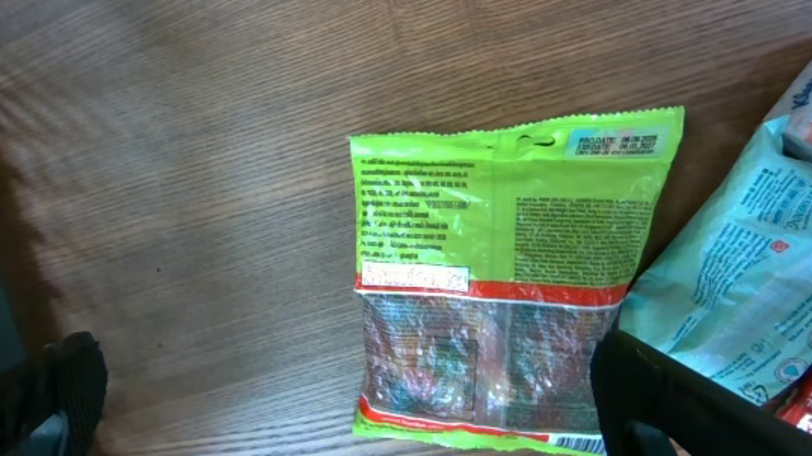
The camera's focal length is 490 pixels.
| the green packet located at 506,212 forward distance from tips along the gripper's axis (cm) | 12.0 |
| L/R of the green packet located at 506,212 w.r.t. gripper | right |
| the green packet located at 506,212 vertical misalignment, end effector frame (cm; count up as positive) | -3.4 |
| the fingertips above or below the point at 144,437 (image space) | above |
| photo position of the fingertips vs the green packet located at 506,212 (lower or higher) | lower |
